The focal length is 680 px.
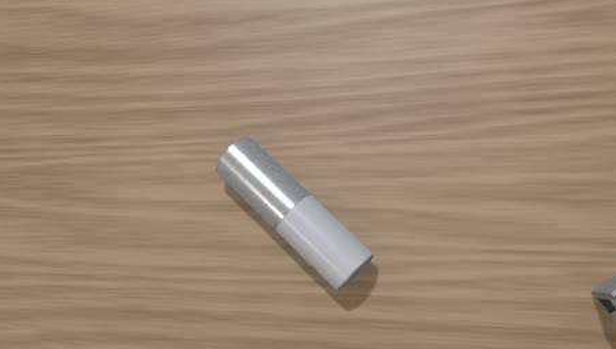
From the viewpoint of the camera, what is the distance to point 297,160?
20.6cm

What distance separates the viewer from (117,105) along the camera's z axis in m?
0.218

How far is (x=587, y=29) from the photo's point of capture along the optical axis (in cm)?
19.8

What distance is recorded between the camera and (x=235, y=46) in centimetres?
21.5

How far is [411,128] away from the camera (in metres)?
0.202

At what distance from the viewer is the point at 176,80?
21.6 centimetres

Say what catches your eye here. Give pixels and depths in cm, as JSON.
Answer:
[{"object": "battery", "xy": [293, 212], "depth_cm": 18.9}]

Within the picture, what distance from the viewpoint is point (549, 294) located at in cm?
18.9

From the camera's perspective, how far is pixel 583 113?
19.5cm

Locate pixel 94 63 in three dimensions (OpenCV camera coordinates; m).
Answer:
(-0.071, -0.037, 0.222)
